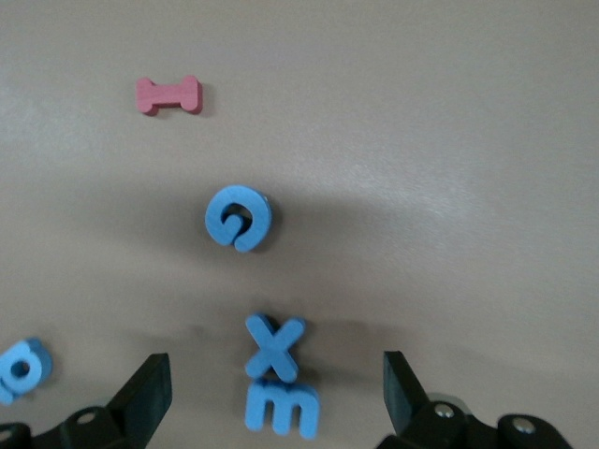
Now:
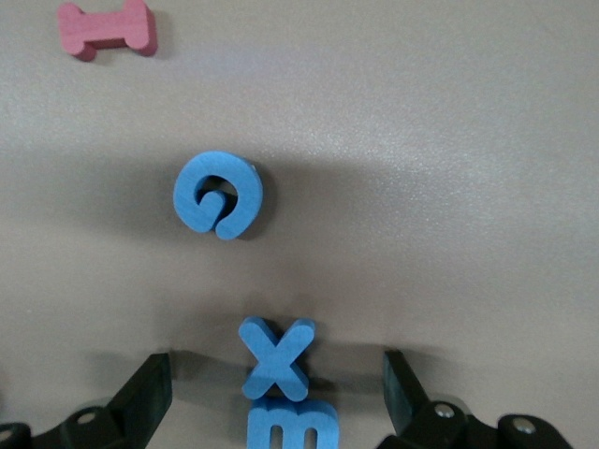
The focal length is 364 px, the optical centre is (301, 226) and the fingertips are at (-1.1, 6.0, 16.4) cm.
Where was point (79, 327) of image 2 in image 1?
[124, 312]
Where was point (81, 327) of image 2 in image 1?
[127, 312]
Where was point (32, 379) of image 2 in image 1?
[85, 350]
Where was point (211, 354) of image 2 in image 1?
[222, 338]
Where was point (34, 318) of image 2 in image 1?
[91, 304]
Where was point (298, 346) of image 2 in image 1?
[291, 338]
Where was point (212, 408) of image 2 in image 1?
[221, 381]
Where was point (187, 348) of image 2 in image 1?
[205, 332]
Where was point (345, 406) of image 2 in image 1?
[326, 390]
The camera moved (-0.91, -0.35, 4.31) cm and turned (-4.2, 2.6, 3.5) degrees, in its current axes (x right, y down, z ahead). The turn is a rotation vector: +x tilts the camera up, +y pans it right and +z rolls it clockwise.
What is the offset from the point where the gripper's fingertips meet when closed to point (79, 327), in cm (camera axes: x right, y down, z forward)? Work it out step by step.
Match in image 1: (124, 312)
Lens distortion: small
Without the rotation = (124, 312) rotated by (4.2, -2.6, -3.5) degrees = (111, 297)
Shift in x = 111 - 79 = 32 px
Pixels from centre = 111 - 301 = -190 px
Depth = (focal length * move right - pixels from centre * move ahead) / shift = (364 * (-0.91) - (-190) * 4.31) / 32 = (-331.24 - (-818.9)) / 32 = 487.66 / 32 = 15.2 cm
Right of the camera ≈ -9.4 cm
Down from the camera ≈ 4.3 cm
From the fingertips = (right, down, depth) - fingertips = (-9.4, 4.3, 15.2) - (-1.1, 6.0, 16.4) = (-8.3, -1.7, -1.2) cm
Between the fingers? no
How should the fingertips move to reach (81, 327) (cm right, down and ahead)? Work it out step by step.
Match in image 1: (127, 312)
Lens distortion: small
Without the rotation = (127, 312) rotated by (4.2, -2.6, -3.5) degrees = (114, 297)
Shift in x = 114 - 81 = 33 px
Pixels from centre = 114 - 301 = -187 px
Depth = (focal length * move right - pixels from centre * move ahead) / shift = (364 * (-0.91) - (-187) * 4.31) / 33 = (-331.24 - (-805.97)) / 33 = 474.73 / 33 = 14.4 cm
Right of the camera = (x - centre x) * depth / focal length = (81 - 301) * 14.4 / 364 = -8.7 cm
Down from the camera = (y - centre y) * depth / focal length = (327 - 226) * 14.4 / 364 = 4.0 cm
From the fingertips = (right, down, depth) - fingertips = (-8.7, 4.0, 14.4) - (-1.1, 6.0, 16.4) = (-7.6, -2.0, -2.0) cm
Between the fingers? no
